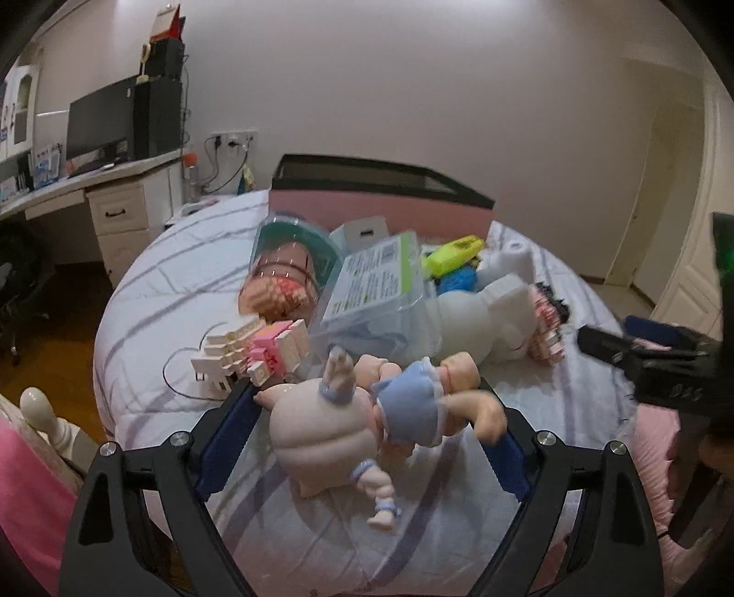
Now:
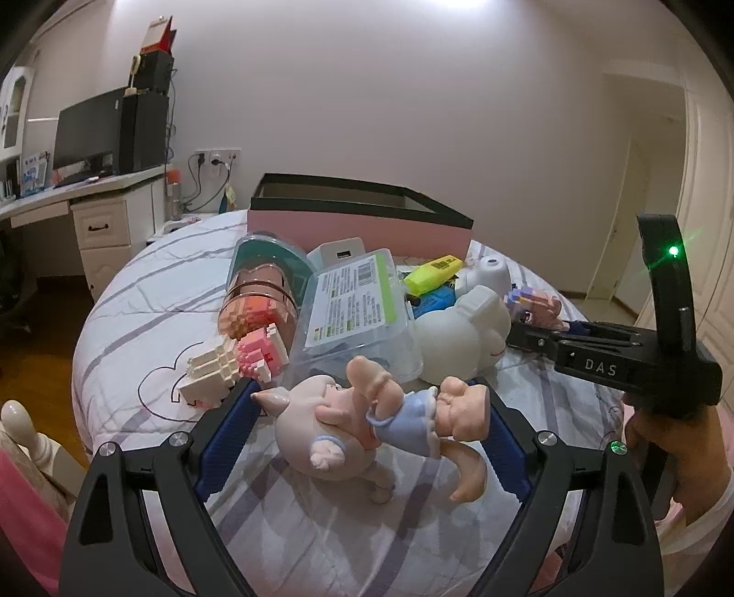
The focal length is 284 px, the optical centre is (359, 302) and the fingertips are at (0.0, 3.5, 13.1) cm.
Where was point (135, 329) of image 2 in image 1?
[158, 311]
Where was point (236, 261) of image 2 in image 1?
[259, 241]
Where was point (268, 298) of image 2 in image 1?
[290, 279]
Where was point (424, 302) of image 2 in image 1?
[445, 281]
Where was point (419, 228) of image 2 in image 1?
[441, 208]
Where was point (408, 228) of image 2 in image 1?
[430, 208]
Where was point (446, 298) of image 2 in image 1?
[468, 279]
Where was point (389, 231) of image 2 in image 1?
[411, 210]
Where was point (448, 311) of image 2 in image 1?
[471, 294]
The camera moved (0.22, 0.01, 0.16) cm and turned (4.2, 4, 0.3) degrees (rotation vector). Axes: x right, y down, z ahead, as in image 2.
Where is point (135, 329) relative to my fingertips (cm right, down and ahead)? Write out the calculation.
In image 1: (158, 311)
Lens distortion: too large to triangulate
Depth: about 14.3 cm
Right of the camera: about -14.8 cm
Down from the camera: about 1.8 cm
Offset = (right, down, depth) - fingertips = (-14.8, 1.8, 14.3) - (0.0, 3.5, 13.1) = (-14.8, -1.7, 1.2) cm
Is that point where the fingertips would close? no
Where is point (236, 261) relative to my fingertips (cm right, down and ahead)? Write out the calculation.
In image 1: (259, 241)
Lens distortion: small
Corrected for the turn = (259, 241) rotated by (-4.2, -4, -0.3) degrees = (237, 262)
Parallax in x = 237 - 236 = 1 px, too small to triangulate
Depth: about 17.6 cm
Right of the camera: about -8.2 cm
Down from the camera: about -2.8 cm
Offset = (right, down, depth) - fingertips = (-8.2, -2.8, 17.6) - (0.0, 3.5, 13.1) = (-8.2, -6.3, 4.5) cm
Is that point where the fingertips would close? no
